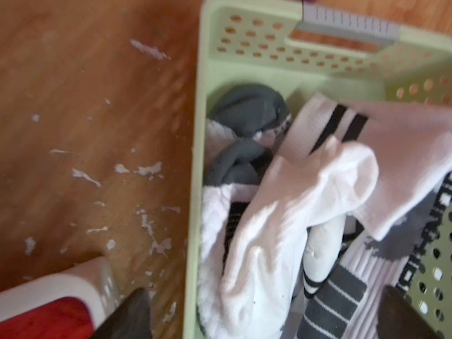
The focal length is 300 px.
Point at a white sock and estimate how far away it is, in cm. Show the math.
Location: (312, 191)
Opposite edges: (224, 323), (344, 143)
Apparent size = sqrt((344 - 224)^2 + (323 - 143)^2) = 216 px
Actual size: about 12.0 cm
Depth = focal length * actual size / apparent size = 300 * 12.0 / 216 = 16.7 cm
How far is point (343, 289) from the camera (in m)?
0.21
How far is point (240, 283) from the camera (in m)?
0.16
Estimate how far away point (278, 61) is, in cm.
26.1
